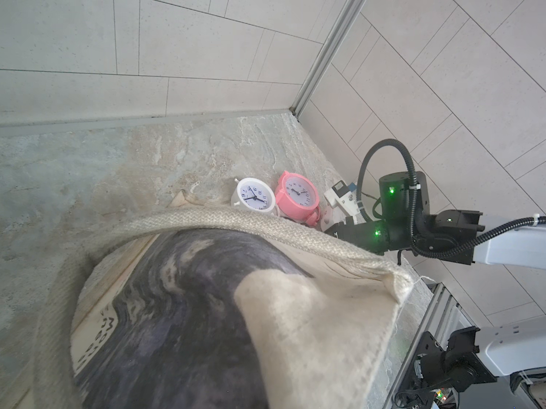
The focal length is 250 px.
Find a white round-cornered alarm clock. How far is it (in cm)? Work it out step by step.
Position in the image: (253, 196)
Edges: (235, 190), (275, 198)
Apparent span = √((275 - 235)² + (198 - 190)²) = 41 px
Real span ≈ 9.1 cm
Depth = focal length × real span / apparent span = 250 × 9.1 / 41 = 55.5 cm
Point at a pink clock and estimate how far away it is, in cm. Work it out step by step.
Position in the image: (297, 193)
Edges: (275, 189), (318, 205)
Apparent span = √((318 - 275)² + (205 - 189)²) = 46 px
Real span ≈ 11.0 cm
Depth = focal length × real span / apparent span = 250 × 11.0 / 46 = 59.8 cm
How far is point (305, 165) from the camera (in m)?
0.705
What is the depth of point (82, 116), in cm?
44.8
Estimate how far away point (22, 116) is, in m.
0.391
